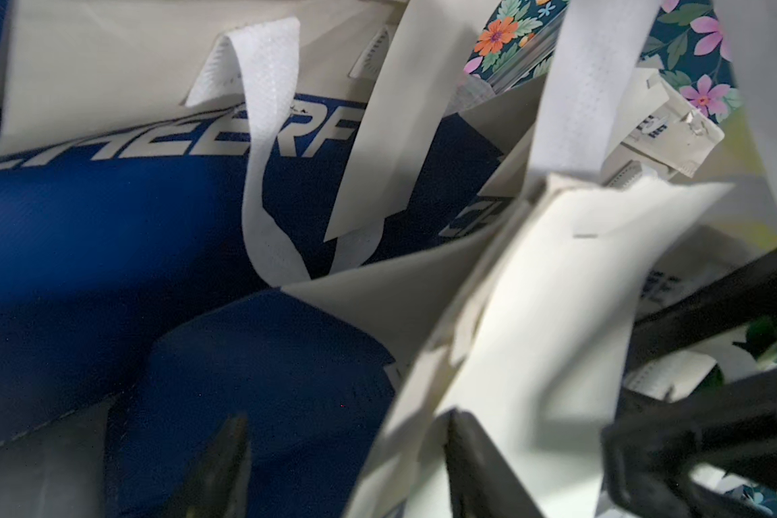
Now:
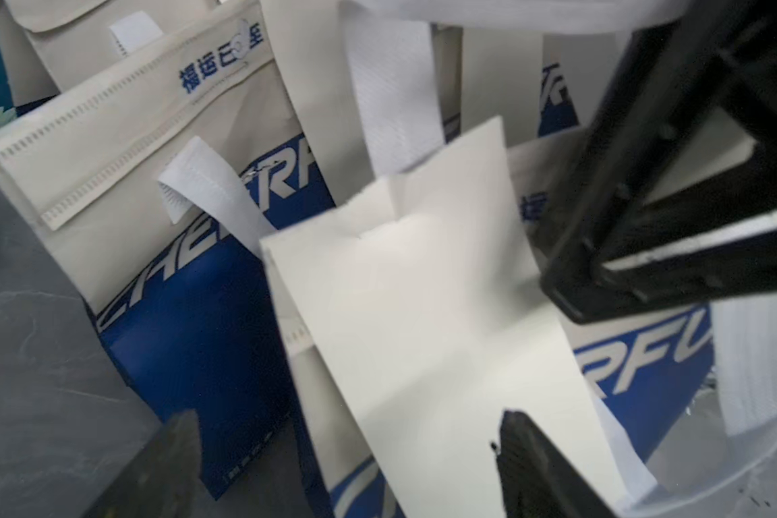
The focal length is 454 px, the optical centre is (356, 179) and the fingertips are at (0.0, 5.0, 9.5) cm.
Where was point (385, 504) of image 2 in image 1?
out of view
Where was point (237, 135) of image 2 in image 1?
[308, 53]
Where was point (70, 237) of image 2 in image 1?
[77, 19]
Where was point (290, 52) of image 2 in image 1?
[420, 10]
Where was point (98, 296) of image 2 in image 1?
[22, 134]
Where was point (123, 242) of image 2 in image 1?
[117, 85]
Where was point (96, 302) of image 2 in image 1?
[11, 140]
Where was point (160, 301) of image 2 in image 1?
[65, 184]
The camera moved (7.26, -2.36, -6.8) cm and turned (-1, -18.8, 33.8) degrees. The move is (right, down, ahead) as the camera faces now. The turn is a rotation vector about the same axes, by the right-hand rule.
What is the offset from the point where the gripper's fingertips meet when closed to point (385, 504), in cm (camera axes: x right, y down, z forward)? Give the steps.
Same point in image 1: out of view, so can't triangulate
Estimated depth ≈ 15.3 cm
Right of the camera ≈ 1.0 cm
Down from the camera ≈ 10.3 cm
Offset = (right, down, depth) - fingertips = (1.0, 10.3, 15.3) - (0.0, 5.0, 9.5) = (1.0, 5.3, 5.8) cm
Would closing now pinch that exact spot? no
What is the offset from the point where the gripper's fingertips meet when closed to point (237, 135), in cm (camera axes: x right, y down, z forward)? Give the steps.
Same point in image 1: (308, 53)
Lens distortion: small
Without the rotation = (308, 53) rotated by (1, 18.8, -33.8) degrees = (385, 51)
Shift in x = 385 - 237 = 148 px
Pixels from centre = 385 - 356 = 29 px
Depth = (focal length * move right - pixels from centre * move ahead) / shift = (454 * 7.26 - 29 * (-6.8)) / 148 = (3296.04 - (-197.2)) / 148 = 3493.24 / 148 = 23.6 cm
Right of the camera ≈ -6.2 cm
Down from the camera ≈ -2.1 cm
Offset = (right, down, depth) - fingertips = (-6.2, -2.1, 23.6) - (0.0, 5.0, 9.5) = (-6.2, -7.1, 14.1) cm
Would closing now pinch that exact spot? no
